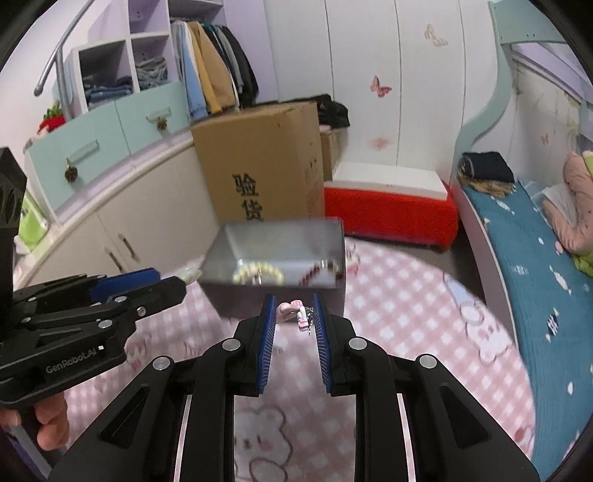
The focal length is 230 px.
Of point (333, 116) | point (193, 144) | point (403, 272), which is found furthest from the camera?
point (333, 116)

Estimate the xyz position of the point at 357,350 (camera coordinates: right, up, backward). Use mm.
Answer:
(23, -37, -74)

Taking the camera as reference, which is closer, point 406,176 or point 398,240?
point 406,176

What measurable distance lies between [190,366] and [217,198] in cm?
100.8

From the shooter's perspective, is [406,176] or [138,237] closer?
[138,237]

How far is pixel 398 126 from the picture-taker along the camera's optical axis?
1.140 m

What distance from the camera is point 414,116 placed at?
105.5 cm

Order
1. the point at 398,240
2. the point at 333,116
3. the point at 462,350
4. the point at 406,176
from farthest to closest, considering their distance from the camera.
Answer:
the point at 398,240 > the point at 406,176 > the point at 333,116 > the point at 462,350

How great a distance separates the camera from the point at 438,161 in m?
1.170

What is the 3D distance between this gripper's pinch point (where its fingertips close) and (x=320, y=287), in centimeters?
6.1

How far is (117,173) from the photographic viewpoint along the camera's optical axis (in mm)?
641

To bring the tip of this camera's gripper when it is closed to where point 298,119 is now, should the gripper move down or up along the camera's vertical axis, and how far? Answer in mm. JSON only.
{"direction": "up", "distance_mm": 485}

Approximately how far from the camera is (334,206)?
1242 mm

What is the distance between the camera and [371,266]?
0.285 metres

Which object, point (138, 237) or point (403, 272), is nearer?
point (403, 272)

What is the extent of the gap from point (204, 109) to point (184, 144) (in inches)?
8.27

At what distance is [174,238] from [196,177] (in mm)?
285

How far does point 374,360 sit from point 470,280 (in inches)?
54.03

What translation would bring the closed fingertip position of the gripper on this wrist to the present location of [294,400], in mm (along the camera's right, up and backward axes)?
(1, -103, -44)

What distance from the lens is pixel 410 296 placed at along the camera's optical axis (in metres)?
0.239

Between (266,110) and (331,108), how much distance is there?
0.422 metres

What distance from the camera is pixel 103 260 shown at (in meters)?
0.551

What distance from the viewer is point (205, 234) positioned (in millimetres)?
1041

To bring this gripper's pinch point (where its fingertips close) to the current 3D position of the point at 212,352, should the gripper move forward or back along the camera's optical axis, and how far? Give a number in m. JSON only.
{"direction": "back", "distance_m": 0.056}

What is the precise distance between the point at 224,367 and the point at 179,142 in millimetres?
1095

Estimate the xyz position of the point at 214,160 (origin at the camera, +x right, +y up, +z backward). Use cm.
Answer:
(-32.2, 35.5, -85.6)

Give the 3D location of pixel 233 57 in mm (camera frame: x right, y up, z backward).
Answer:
(-323, 1043, -909)
